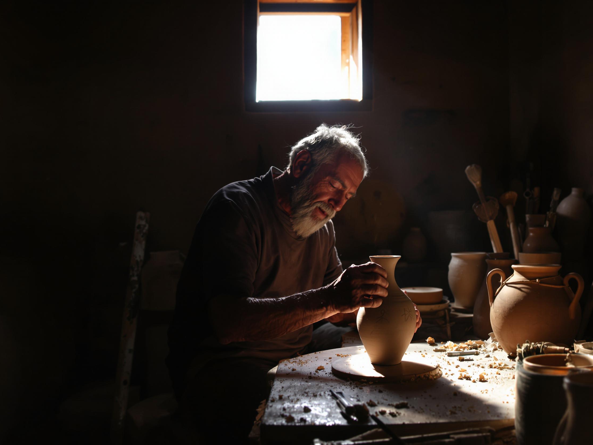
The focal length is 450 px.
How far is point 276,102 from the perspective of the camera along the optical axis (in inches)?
160

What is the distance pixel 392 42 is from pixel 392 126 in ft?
2.55

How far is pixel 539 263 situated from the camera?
9.17 ft

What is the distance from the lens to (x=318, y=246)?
8.83 feet

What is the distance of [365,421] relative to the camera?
1.32 meters

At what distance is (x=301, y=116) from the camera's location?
13.4 feet

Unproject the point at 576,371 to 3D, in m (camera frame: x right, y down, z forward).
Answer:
(0.75, 0.40, 1.17)

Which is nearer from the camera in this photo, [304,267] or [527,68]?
[304,267]

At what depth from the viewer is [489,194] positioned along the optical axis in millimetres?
4141

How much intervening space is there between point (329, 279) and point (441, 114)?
2235 millimetres

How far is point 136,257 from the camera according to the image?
3433mm

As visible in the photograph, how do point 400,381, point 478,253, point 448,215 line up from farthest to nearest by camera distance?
point 448,215 → point 478,253 → point 400,381

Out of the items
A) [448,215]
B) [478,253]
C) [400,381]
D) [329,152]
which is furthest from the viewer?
[448,215]

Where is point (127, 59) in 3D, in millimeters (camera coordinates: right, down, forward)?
(-1529, -1477, 4096)

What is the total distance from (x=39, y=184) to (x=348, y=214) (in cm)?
277

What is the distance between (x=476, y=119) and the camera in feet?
13.6

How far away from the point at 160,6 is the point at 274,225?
2.80 metres

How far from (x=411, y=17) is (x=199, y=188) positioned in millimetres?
2517

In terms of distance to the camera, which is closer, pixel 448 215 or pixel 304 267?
pixel 304 267

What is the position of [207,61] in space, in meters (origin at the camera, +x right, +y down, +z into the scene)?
(-0.81, -1.47, 4.10)

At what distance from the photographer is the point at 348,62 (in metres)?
4.32

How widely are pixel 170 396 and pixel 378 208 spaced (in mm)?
2323
